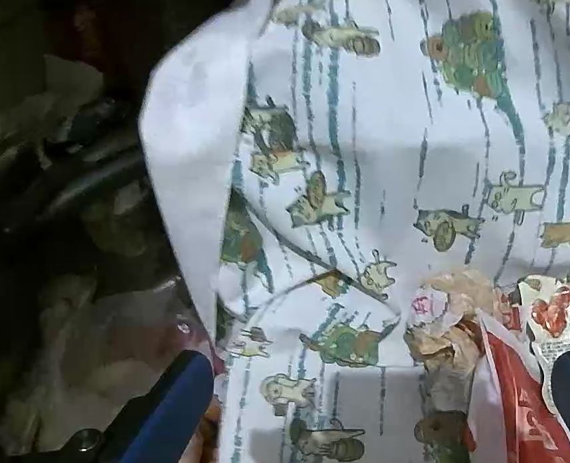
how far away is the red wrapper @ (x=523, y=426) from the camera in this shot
Approx. 0.181 meters
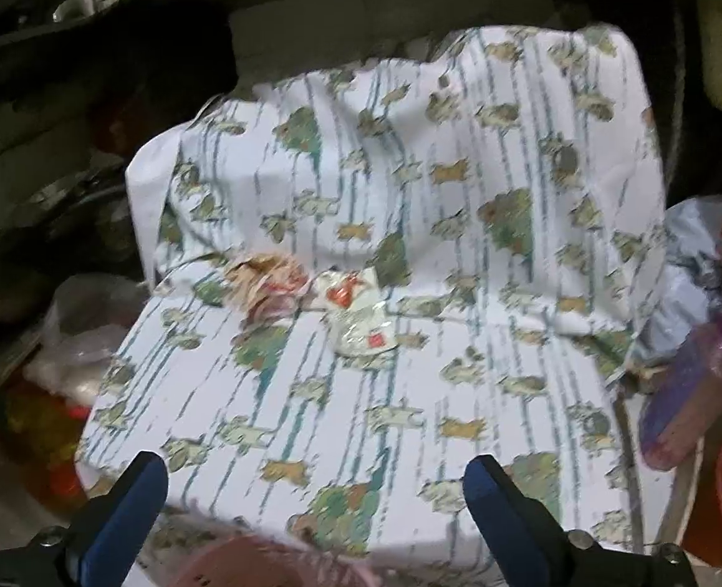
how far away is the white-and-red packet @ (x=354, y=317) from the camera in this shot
Approx. 0.430 meters
